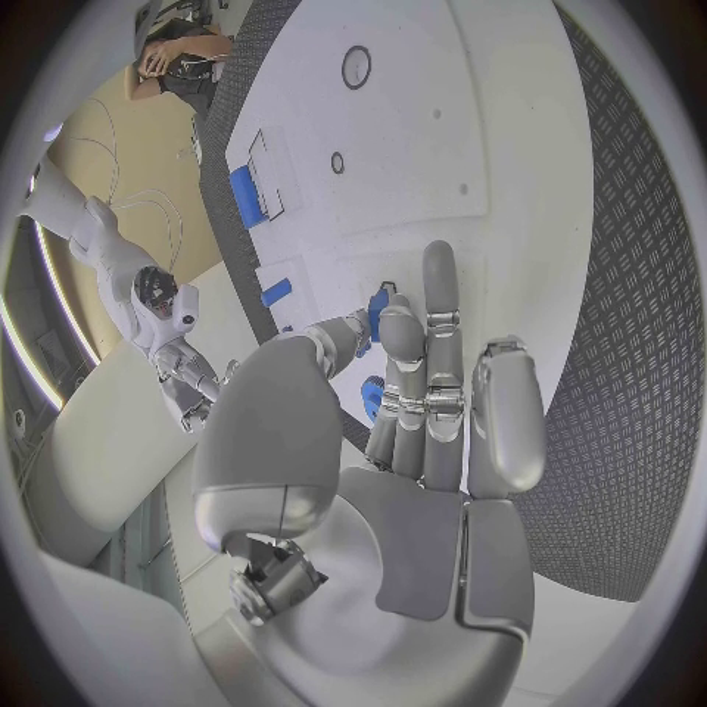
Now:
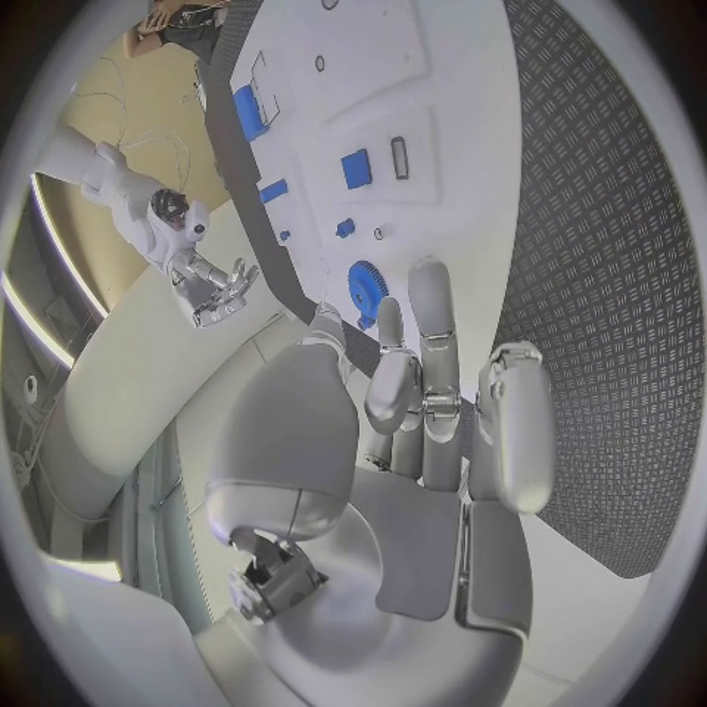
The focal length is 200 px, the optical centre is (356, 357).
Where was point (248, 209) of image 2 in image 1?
[247, 293]
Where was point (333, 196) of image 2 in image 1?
[347, 314]
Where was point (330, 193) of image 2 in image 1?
[344, 310]
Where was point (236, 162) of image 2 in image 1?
[233, 242]
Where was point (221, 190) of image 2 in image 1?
[217, 254]
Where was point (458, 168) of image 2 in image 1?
[504, 325]
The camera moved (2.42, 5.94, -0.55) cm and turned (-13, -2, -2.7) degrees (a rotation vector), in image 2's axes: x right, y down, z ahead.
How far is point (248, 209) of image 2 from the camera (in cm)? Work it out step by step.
Match in image 1: (247, 293)
Lens distortion: too large to triangulate
Depth ≈ 41.4 cm
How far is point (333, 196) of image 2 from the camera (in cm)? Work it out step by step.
Match in image 1: (347, 314)
Lens distortion: too large to triangulate
Depth ≈ 18.2 cm
